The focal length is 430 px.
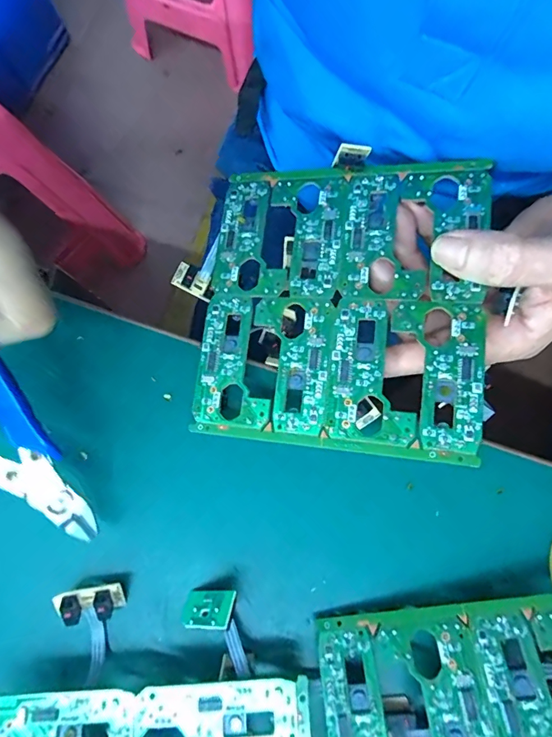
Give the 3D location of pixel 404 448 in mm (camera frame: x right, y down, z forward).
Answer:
(57, 35, 189)

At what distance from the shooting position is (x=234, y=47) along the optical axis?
39.83 inches

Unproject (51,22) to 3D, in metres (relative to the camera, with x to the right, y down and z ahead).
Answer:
(-0.564, -0.871, 1.072)

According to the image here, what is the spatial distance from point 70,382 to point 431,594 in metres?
0.216

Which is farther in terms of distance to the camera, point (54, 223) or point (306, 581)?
point (54, 223)

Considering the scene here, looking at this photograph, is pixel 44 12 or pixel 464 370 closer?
pixel 464 370

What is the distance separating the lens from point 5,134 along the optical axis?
0.656 metres

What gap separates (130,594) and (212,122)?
1151 mm

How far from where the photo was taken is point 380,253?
20.7cm

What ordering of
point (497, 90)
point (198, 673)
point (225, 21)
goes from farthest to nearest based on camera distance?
point (225, 21), point (198, 673), point (497, 90)

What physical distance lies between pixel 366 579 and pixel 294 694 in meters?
0.058

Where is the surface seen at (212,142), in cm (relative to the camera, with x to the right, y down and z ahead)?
(-16.3, -58.2, 109.3)

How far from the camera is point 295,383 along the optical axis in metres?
0.207

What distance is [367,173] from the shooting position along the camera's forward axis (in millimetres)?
217

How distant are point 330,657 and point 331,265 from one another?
182 millimetres

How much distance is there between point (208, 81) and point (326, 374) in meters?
1.132

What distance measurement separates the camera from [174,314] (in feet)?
3.561

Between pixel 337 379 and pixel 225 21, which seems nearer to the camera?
pixel 337 379

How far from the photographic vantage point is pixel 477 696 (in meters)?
0.176

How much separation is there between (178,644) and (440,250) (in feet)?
0.716

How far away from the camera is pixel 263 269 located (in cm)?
22.1

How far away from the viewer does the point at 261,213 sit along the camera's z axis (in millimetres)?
229

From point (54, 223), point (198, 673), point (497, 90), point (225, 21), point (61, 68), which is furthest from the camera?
point (61, 68)
